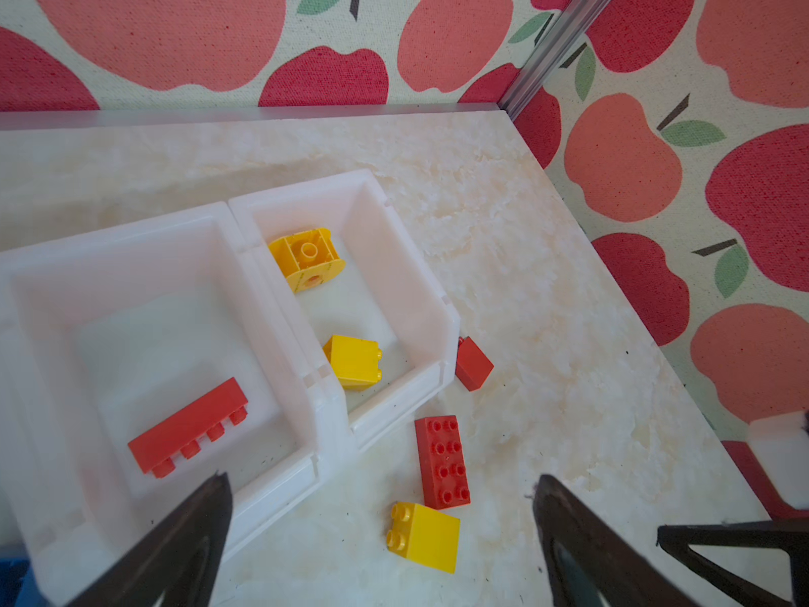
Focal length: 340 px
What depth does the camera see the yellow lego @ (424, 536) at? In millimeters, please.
237 mm.
